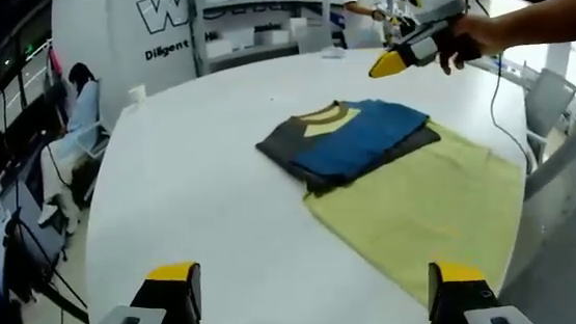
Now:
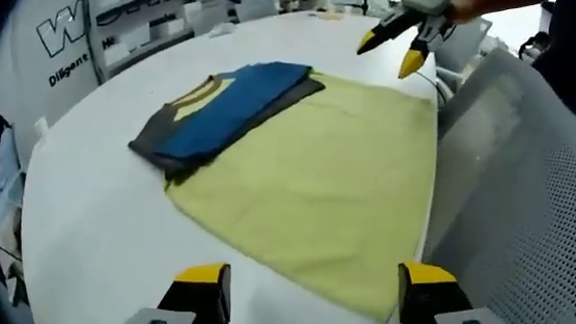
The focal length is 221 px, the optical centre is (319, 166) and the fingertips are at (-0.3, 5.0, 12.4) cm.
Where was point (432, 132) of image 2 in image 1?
[519, 193]
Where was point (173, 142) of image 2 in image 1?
[308, 157]
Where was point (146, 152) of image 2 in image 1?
[281, 159]
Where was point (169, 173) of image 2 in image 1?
[311, 186]
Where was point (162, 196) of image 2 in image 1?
[299, 204]
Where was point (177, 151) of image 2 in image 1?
[315, 166]
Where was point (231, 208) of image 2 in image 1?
[369, 229]
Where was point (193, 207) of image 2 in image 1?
[333, 221]
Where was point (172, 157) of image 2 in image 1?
[311, 171]
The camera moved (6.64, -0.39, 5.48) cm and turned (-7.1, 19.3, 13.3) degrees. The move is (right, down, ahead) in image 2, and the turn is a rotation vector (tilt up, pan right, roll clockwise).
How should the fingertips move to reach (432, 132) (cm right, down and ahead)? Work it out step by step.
In image 1: (519, 193)
Lens distortion: too large to triangulate
Depth by eye: about 29.7 cm
Right of the camera: about 16.8 cm
Down from the camera: about -5.1 cm
From the fingertips = (right, down, depth) - fingertips = (16.8, -5.1, 29.7) - (-0.3, 5.0, 12.4) = (17.1, -10.1, 17.3) cm
If I closed now, would that point be between the fingertips? no
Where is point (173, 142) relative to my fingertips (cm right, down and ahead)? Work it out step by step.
In image 1: (308, 157)
Lens distortion: too large to triangulate
Depth by eye: about 24.5 cm
Right of the camera: about -19.3 cm
Down from the camera: about -3.1 cm
From the fingertips = (right, down, depth) - fingertips = (-19.3, -3.1, 24.5) - (-0.3, 5.0, 12.4) = (-19.0, -8.1, 12.1) cm
If I closed now, would that point be between the fingertips? no
